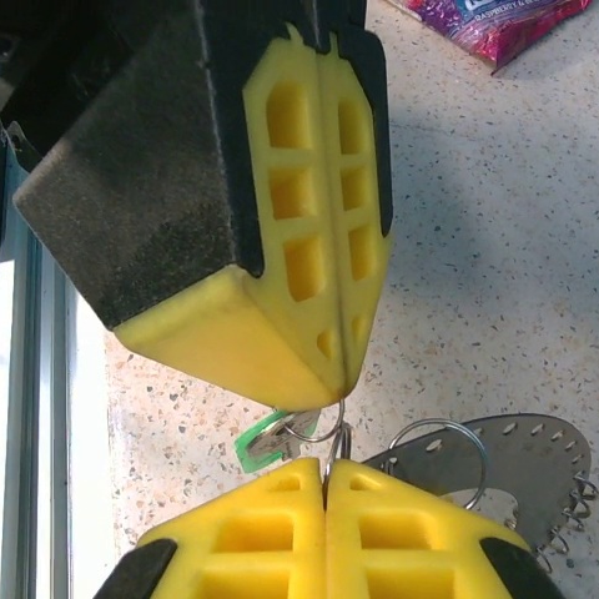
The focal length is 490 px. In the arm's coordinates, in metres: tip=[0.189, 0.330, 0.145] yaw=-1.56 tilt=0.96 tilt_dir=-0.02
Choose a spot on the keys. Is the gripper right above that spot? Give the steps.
Keys: pixel (260, 439)
Spot straight below the gripper: (312, 532)
Offset right in the picture: about -0.014 m
Offset up in the picture: about 0.010 m
Picture right, in the arm's axes = (cos(yaw), sin(yaw)) = (cos(-1.56), sin(-1.56)) = (0.011, -1.000)
Picture up, in the arm's axes = (-sin(yaw), cos(yaw)) = (1.000, 0.011)
Move = offset right * picture right + offset up * picture up = -0.014 * (0.011, -1.000) + 0.010 * (1.000, 0.011) = (0.010, 0.014) m
New position = tip + move = (0.189, 0.330) + (0.010, 0.014) = (0.199, 0.344) m
Length of the move = sqrt(0.010^2 + 0.014^2) = 0.017 m
Lined up (within 0.02 m)? 0.017 < 0.02, so yes
